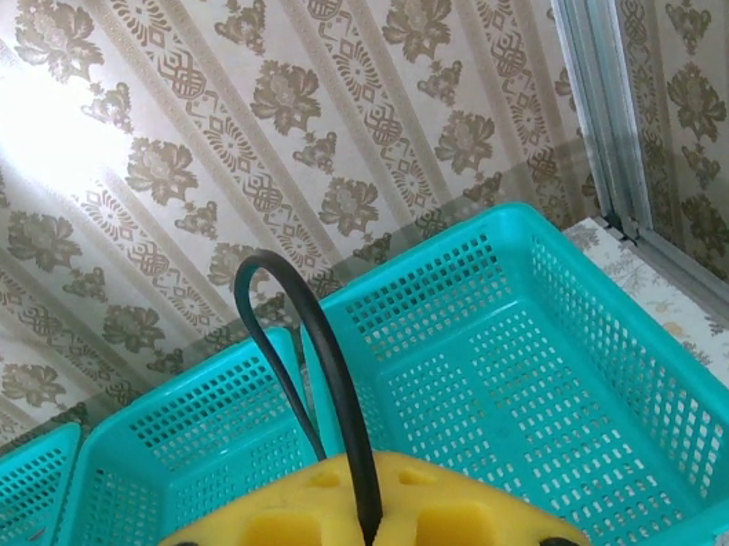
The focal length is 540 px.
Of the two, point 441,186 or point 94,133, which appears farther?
point 441,186

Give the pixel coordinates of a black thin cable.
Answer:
(336, 386)

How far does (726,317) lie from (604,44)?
0.28 m

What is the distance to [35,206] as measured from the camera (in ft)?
1.68

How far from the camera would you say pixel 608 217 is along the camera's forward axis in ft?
2.12

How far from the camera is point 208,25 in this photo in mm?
462

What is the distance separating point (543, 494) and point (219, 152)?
1.381 ft

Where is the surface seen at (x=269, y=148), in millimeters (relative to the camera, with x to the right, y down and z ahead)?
(-94, -123, 532)

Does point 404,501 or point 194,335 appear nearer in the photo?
point 404,501

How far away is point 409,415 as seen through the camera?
0.54 metres

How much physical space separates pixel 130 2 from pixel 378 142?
0.25 m

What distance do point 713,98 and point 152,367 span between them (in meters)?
0.63

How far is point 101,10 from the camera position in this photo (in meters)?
0.44

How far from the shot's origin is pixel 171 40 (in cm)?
46.3

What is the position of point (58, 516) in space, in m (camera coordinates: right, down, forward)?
(-0.297, 0.236, 0.514)

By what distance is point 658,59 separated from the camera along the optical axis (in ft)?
1.55

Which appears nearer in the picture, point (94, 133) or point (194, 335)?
point (94, 133)

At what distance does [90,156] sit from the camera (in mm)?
499
